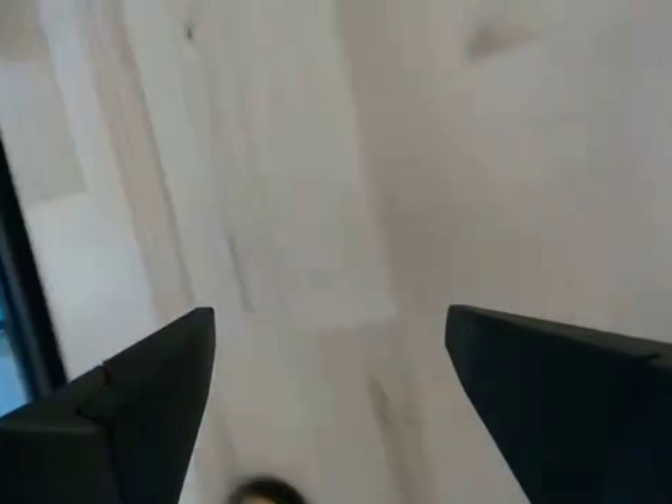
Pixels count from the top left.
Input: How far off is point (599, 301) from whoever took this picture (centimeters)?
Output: 17.8cm
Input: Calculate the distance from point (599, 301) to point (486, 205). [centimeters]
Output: 5.4cm
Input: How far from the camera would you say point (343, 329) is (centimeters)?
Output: 20.1cm
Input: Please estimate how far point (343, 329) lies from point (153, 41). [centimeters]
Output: 15.5cm
